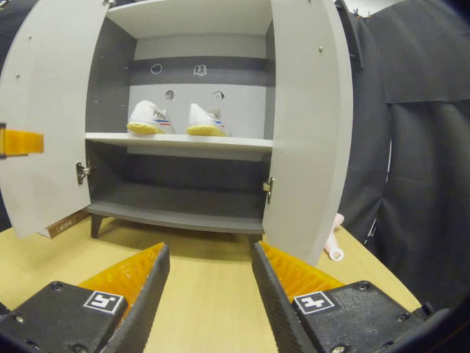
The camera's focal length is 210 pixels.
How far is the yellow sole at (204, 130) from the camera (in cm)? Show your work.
Physical size ≈ 7.0 cm
Edges: (187, 129), (221, 131)
Size in the image = √((221 - 187)² + (131 - 129)²) = 34 px
Depth = focal length · physical size / size in the image = 210 · 7.0 / 34 = 43.2 cm
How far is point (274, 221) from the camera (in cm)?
35.7
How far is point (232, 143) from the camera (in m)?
0.415
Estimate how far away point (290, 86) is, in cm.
29.3
